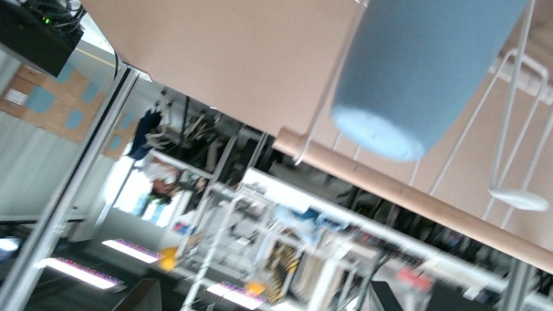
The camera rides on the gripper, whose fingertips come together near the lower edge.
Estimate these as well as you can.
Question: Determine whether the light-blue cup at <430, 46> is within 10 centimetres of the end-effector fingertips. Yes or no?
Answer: no

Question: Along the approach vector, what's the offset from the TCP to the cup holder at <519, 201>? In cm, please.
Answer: 2.6 centimetres

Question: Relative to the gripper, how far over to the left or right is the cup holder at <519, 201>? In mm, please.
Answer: right 134 millimetres

